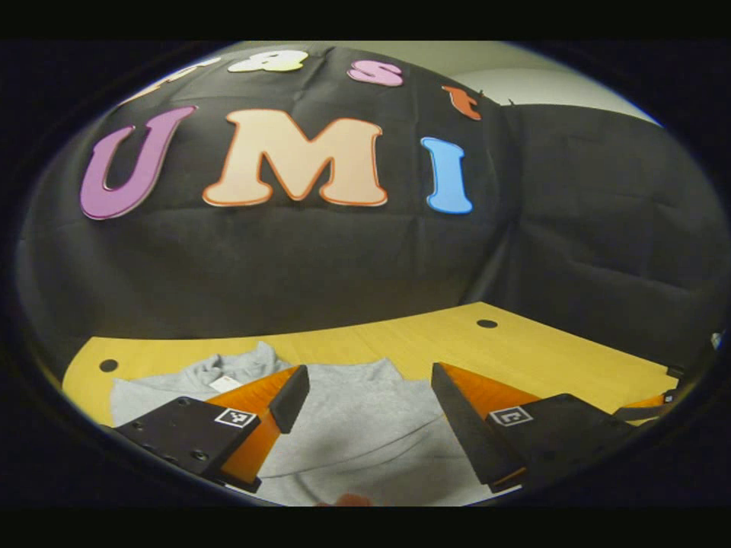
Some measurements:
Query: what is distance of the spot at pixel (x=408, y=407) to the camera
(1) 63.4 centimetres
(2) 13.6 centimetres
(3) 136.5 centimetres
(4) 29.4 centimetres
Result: (4)
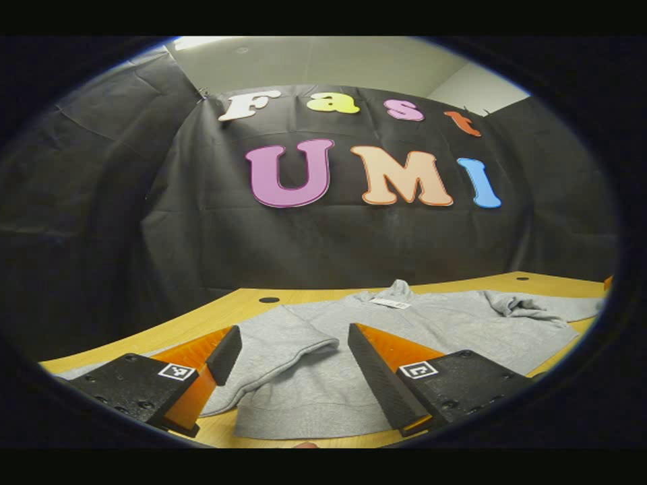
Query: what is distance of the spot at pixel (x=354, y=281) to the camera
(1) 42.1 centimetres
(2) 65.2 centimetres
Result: (2)
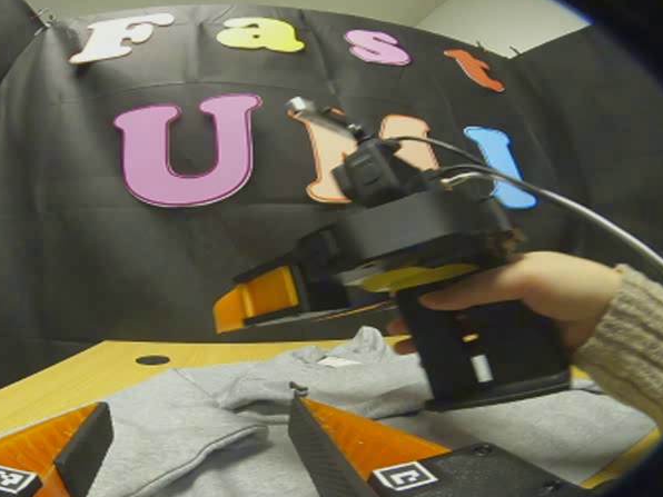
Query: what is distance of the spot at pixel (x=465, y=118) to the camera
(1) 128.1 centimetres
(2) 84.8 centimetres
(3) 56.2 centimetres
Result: (2)
